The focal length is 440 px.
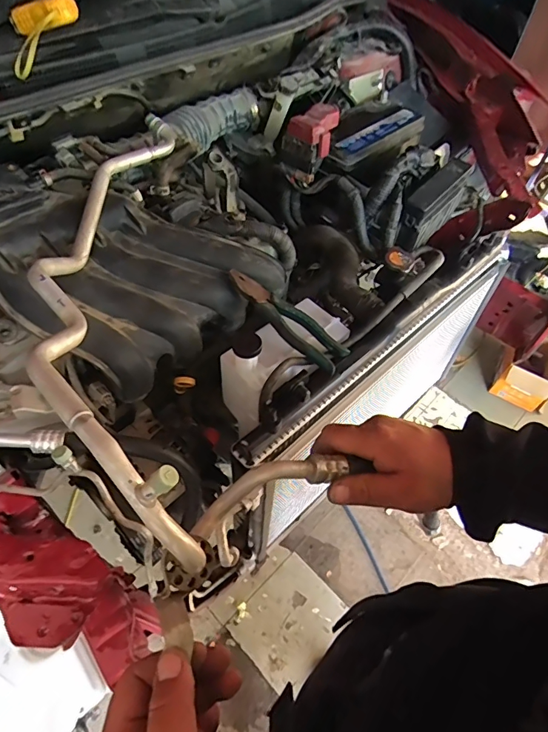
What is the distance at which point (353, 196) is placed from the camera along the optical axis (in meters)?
0.749

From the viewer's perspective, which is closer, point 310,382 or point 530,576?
point 310,382

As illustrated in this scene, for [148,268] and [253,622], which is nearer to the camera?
[148,268]

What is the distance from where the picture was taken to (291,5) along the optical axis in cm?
84.9

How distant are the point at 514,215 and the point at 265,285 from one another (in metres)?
0.518

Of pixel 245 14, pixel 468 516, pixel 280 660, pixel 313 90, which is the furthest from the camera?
pixel 280 660

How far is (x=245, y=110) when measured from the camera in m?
0.837

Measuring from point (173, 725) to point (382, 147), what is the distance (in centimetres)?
85.2

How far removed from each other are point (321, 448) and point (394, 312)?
0.327m

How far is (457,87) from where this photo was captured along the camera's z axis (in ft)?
3.296

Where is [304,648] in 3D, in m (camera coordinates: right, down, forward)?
(0.088, 0.813, 1.267)

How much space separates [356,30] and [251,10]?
26.0 cm

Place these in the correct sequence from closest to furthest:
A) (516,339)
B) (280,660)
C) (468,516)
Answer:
(468,516) < (516,339) < (280,660)

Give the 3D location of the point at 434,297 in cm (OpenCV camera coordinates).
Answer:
(25.2, -10.7, 68.8)

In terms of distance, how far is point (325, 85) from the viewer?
2.947 ft

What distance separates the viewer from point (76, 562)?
1.339 ft

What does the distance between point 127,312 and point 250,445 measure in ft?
0.745

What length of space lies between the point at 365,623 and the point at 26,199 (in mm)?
608

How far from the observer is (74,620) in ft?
1.344

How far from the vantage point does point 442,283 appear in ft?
2.335

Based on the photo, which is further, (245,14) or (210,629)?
(210,629)

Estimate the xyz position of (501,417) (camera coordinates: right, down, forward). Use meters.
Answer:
(0.961, 0.219, 1.855)

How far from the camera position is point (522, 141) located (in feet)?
3.590
